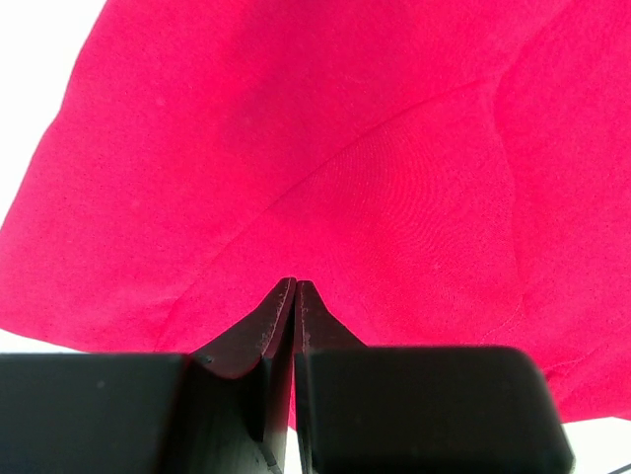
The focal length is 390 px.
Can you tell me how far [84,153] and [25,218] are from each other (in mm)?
49

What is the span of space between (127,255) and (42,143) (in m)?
0.059

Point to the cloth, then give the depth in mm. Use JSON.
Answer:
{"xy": [325, 148], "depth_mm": 155}

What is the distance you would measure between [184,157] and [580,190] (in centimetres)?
17.3

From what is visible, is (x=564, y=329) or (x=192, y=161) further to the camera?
(x=564, y=329)

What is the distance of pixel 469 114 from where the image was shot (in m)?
0.150

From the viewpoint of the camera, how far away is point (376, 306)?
0.203 metres

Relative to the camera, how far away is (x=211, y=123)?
152mm

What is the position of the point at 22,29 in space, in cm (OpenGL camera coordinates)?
(-10.5, 7.8, -13.9)

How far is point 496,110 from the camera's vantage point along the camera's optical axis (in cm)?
15.1

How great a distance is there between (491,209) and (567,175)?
0.034 metres

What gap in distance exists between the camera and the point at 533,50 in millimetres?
139

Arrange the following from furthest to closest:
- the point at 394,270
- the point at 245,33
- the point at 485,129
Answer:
the point at 394,270, the point at 485,129, the point at 245,33

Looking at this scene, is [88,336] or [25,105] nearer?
[25,105]

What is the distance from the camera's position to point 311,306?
0.111m

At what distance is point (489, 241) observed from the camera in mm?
183

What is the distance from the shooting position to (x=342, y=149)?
15.6 cm

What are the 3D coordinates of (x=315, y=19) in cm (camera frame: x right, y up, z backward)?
(0.1, 7.6, -13.1)
